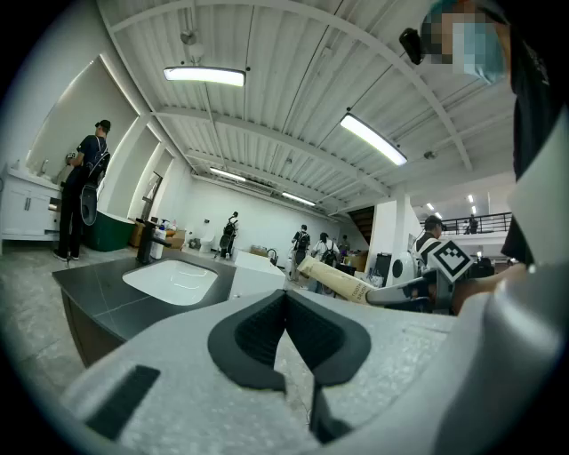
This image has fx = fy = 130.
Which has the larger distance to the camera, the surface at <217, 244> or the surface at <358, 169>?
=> That would be the surface at <217, 244>.
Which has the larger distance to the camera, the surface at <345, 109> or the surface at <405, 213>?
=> That would be the surface at <405, 213>.
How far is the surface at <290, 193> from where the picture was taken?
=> Somewhere near 14.6 ft.
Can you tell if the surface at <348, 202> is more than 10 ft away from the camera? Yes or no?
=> Yes
